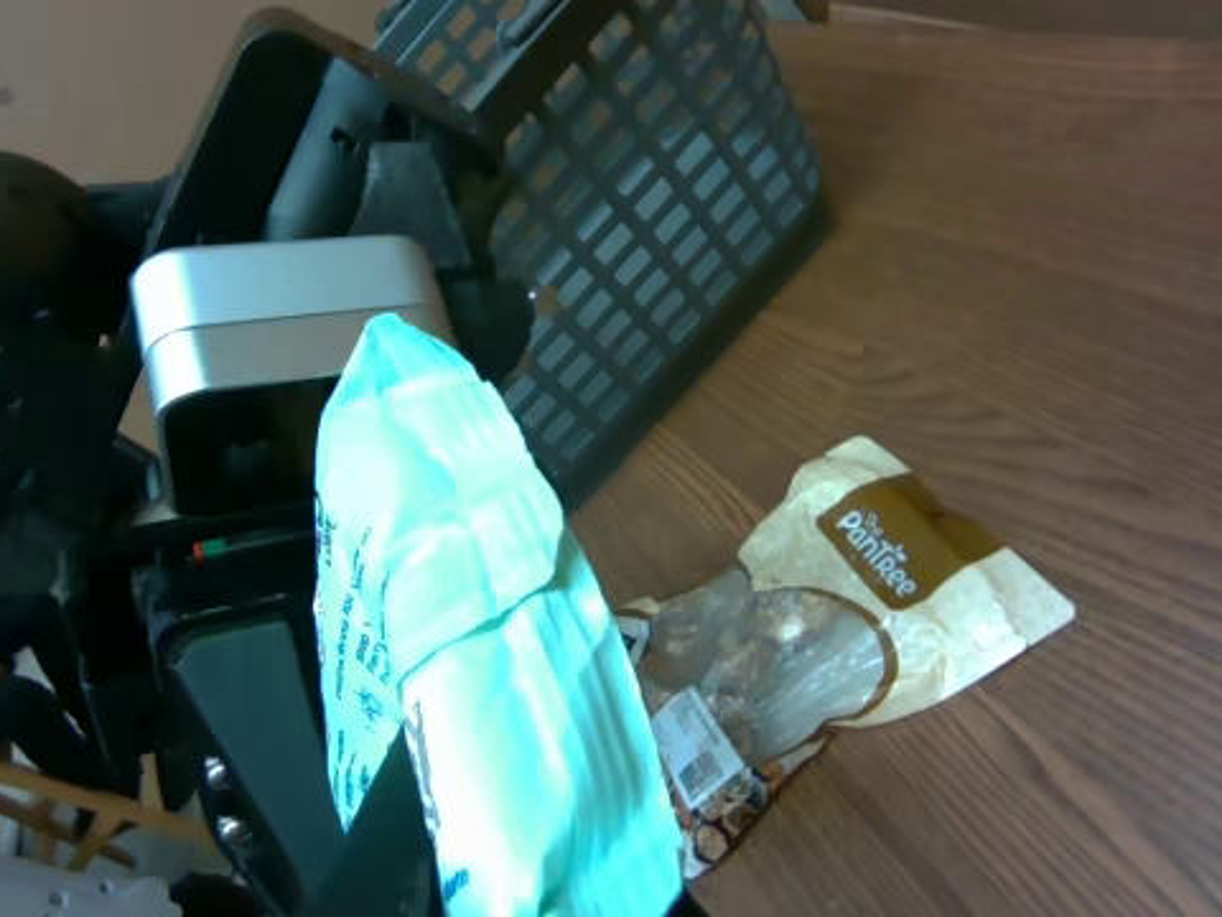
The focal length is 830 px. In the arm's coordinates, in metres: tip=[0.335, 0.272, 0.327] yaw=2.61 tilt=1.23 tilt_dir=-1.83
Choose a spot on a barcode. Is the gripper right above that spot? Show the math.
Barcode: at (698, 775)
Where the gripper would land: (529, 759)
Error right in the image: about -0.127 m, ignoring height (the point only appears right of the landing spot because of the viewpoint)
Error up in the image: about 0.114 m
Image right, in the arm's axes = (cos(yaw), sin(yaw)) = (cos(2.61), sin(2.61)) = (-0.862, 0.507)
Image up, in the arm's axes = (-sin(yaw), cos(yaw)) = (-0.507, -0.862)
Move = error right * image right + error up * image up = -0.127 * (-0.862, 0.507) + 0.114 * (-0.507, -0.862) = (0.052, -0.163) m
New position = tip + move = (0.335, 0.272) + (0.052, -0.163) = (0.387, 0.109) m
Distance to move = sqrt(0.052^2 + (-0.163)^2) = 0.171 m
Lined up (within 0.02 m)? 0.171 >= 0.02, so no
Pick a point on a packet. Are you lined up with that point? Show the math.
Packet: at (879, 602)
Where the gripper would land: (529, 759)
Error right in the image: about -0.022 m, ignoring height (the point only appears right of the landing spot because of the viewpoint)
Error up in the image: about 0.180 m
Image right, in the arm's axes = (cos(yaw), sin(yaw)) = (cos(2.61), sin(2.61)) = (-0.862, 0.507)
Image up, in the arm's axes = (-sin(yaw), cos(yaw)) = (-0.507, -0.862)
Move = error right * image right + error up * image up = -0.022 * (-0.862, 0.507) + 0.180 * (-0.507, -0.862) = (-0.072, -0.166) m
New position = tip + move = (0.335, 0.272) + (-0.072, -0.166) = (0.263, 0.106) m
Distance to move = sqrt((-0.072)^2 + (-0.166)^2) = 0.181 m
Lined up (within 0.02 m)? 0.181 >= 0.02, so no
